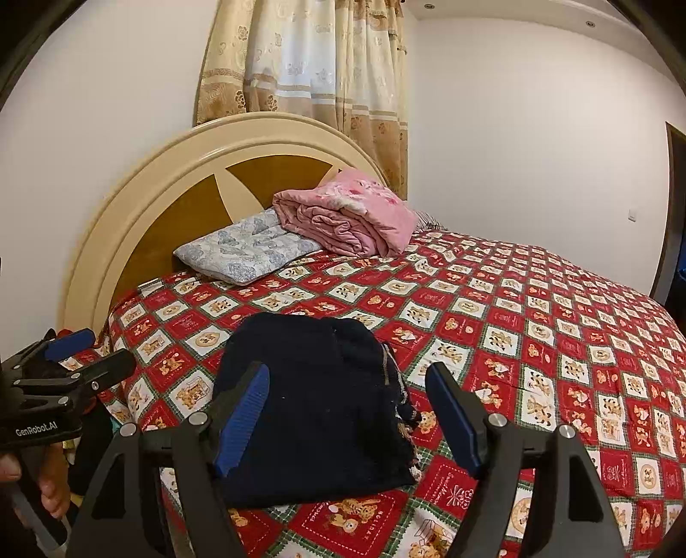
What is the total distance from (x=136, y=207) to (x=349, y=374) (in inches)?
30.29

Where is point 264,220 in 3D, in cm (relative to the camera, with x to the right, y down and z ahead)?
(-30.7, -28.4, 93.6)

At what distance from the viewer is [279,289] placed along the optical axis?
0.668 meters

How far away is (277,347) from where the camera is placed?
34.7 centimetres

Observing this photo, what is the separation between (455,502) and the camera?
0.192m

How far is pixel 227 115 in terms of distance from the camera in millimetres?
710

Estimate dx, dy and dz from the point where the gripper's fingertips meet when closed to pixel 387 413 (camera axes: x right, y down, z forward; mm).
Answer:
(39, 76, 105)

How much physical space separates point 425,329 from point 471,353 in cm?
11.2

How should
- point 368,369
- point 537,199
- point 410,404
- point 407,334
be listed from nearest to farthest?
point 410,404, point 368,369, point 407,334, point 537,199

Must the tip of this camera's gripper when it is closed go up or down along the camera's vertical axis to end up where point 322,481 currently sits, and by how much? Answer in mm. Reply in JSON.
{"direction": "down", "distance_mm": 139}

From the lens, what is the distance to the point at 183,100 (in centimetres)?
58.3

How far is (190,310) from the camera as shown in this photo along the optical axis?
1.766ft

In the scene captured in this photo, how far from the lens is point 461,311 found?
1.848 feet

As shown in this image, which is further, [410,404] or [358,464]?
[410,404]

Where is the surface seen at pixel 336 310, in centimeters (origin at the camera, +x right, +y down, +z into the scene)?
(-1.9, 3.4, 58.3)

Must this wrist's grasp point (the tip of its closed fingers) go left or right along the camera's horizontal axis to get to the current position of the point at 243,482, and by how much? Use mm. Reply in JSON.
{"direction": "left", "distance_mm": 97}

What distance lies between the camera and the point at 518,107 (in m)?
1.334

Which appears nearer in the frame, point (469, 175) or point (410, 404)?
point (410, 404)

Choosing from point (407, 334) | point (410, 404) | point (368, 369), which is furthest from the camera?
point (407, 334)

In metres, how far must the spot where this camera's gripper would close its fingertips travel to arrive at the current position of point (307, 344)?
0.238

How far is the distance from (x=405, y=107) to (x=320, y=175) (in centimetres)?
102.1

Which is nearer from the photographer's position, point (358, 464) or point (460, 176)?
point (358, 464)

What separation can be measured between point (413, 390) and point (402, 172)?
5.520 feet

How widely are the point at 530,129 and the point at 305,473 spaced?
238.6 centimetres

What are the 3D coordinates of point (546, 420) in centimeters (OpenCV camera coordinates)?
(30.7, 19.1, 28.1)

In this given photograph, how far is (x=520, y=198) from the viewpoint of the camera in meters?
1.633

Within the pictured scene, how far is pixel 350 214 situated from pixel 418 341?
542mm
